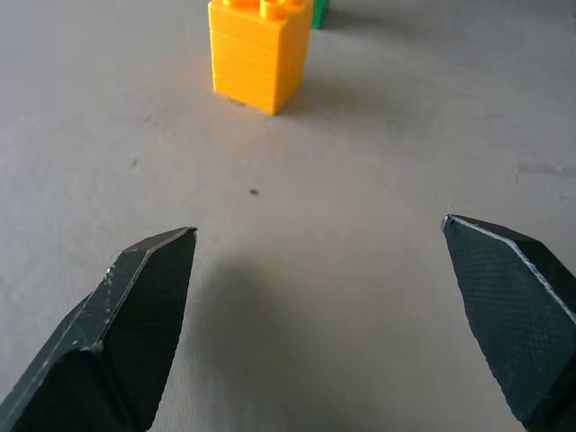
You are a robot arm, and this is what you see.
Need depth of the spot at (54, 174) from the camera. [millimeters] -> About 127 mm.
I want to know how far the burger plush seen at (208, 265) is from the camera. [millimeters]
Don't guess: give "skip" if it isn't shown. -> skip
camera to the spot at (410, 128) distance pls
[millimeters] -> About 162 mm.
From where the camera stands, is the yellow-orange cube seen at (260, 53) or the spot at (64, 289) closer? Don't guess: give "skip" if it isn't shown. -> The spot at (64, 289).
